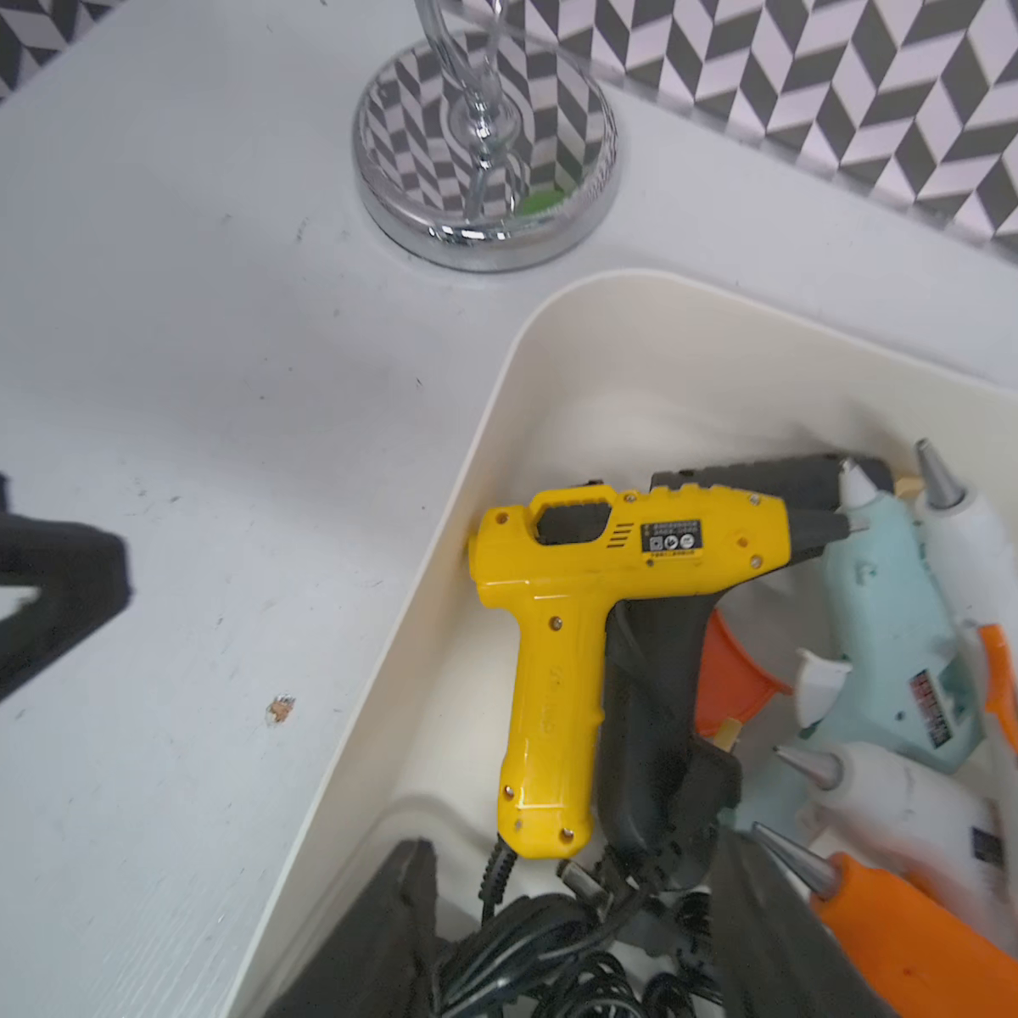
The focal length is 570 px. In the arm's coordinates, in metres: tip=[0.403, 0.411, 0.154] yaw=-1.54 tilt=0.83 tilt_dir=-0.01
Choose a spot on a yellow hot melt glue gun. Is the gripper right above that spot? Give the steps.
Yellow hot melt glue gun: at (562, 617)
Spot straight below the gripper: (512, 804)
Offset right in the picture: about 0.016 m
Offset up in the picture: about 0.054 m
Picture right, in the arm's axes = (cos(yaw), sin(yaw)) = (cos(-1.54), sin(-1.54)) = (0.031, -1.000)
Picture up, in the arm's axes = (-sin(yaw), cos(yaw)) = (1.000, 0.031)
Move = offset right * picture right + offset up * picture up = 0.016 * (0.031, -1.000) + 0.054 * (1.000, 0.031) = (0.054, -0.014) m
New position = tip + move = (0.403, 0.411) + (0.054, -0.014) = (0.457, 0.397) m
Distance to move = sqrt(0.054^2 + (-0.014)^2) = 0.056 m
Lined up (within 0.02 m)? 0.056 >= 0.02, so no
